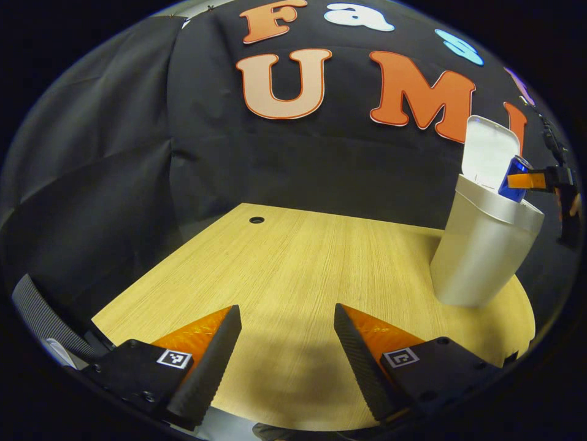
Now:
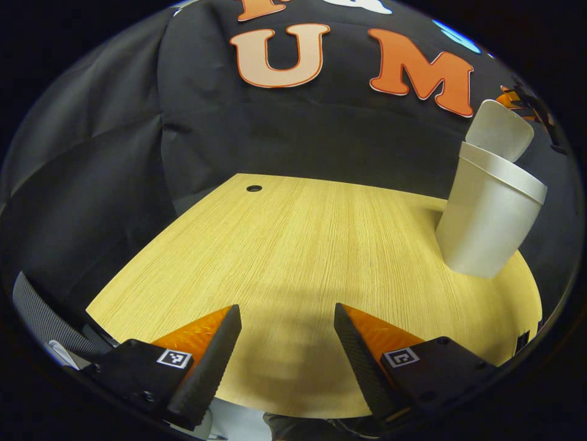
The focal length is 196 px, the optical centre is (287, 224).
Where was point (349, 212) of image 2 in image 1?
[345, 247]
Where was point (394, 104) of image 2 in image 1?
[394, 135]
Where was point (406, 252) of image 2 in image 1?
[397, 286]
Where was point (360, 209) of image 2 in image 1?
[357, 244]
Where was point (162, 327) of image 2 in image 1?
hidden
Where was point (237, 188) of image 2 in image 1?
[240, 218]
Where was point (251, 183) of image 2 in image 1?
[254, 215]
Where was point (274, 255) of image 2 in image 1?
[269, 287]
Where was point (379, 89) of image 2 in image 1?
[379, 121]
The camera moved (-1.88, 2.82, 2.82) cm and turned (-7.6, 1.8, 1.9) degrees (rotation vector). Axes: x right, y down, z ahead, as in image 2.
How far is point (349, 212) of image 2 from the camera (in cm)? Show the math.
Same point in image 1: (345, 247)
Lens distortion: small
Without the rotation = (345, 247) rotated by (7.6, -1.8, -1.9) degrees = (338, 219)
Shift in x = 338 - 349 = -11 px
Pixels from centre = 338 - 287 = 51 px
Depth = (focal length * move right - pixels from centre * move ahead) / shift = (196 * (-1.88) - 51 * 2.82) / (-11) = (-368.48 - 143.82) / (-11) = -512.3 / (-11) = 46.6 cm
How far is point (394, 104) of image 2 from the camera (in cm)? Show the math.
Same point in image 1: (394, 135)
Lens distortion: too large to triangulate
Depth ~ 40.3 cm
